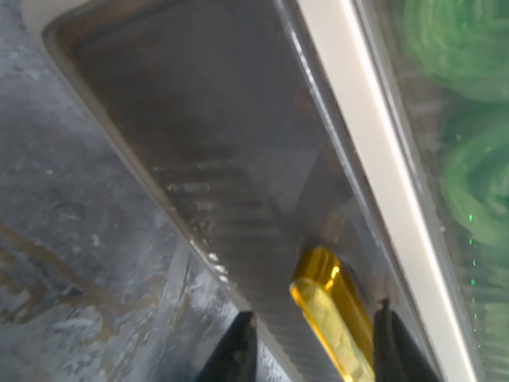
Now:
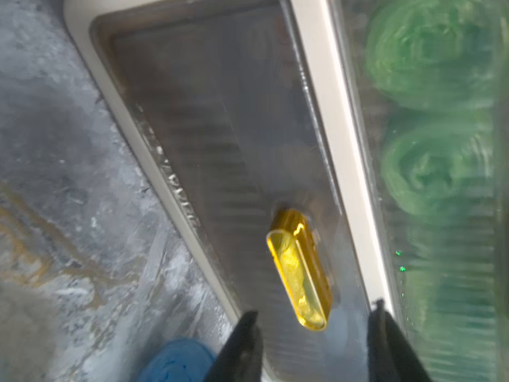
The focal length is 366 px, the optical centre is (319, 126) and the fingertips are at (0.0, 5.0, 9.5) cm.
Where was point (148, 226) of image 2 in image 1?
[166, 239]
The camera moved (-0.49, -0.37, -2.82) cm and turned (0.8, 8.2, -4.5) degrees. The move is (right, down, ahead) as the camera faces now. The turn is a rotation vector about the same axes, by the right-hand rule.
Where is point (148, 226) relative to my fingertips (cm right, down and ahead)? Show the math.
Same point in image 1: (166, 239)
Lens distortion: small
With the camera's turn undone = (166, 239) rotated by (-0.8, -8.2, 4.5) degrees = (90, 238)
Shift in x = 90 - 148 = -58 px
Pixels from centre = 90 - 319 = -229 px
Depth = (focal length * move right - pixels from centre * move ahead) / shift = (366 * (-0.49) - (-229) * (-2.82)) / (-58) = (-179.34 - 645.78) / (-58) = -825.12 / (-58) = 14.2 cm
Right of the camera ≈ -6.6 cm
Down from the camera ≈ 3.6 cm
Offset = (right, down, depth) - fingertips = (-6.6, 3.6, 14.2) - (0.0, 5.0, 9.5) = (-6.6, -1.4, 4.7) cm
Would the fingertips close on that exact spot? no
